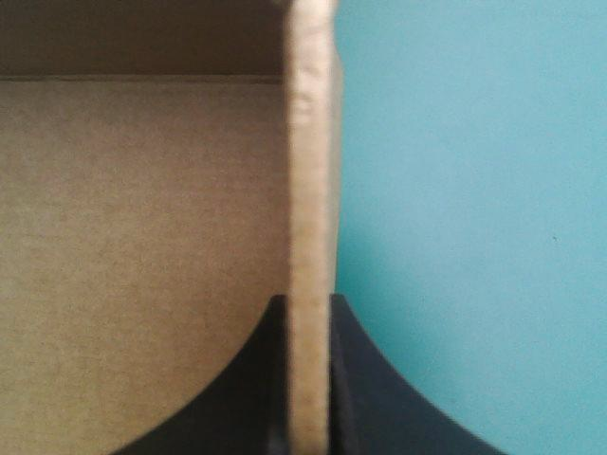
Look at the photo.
How much distance separates the camera from pixel x=124, y=285, in inches? Leave out the unit.
6.6
what is distance between pixel x=257, y=111 and pixel x=44, y=180
Measure in inches. Leave out the unit.
3.1
How much is the distance from pixel x=124, y=285 to pixel x=499, y=62, in inches? Leave out the unit.
11.1
Please report the distance between the lens and pixel x=173, y=298. Measure in inches. Leave out the unit.
6.5
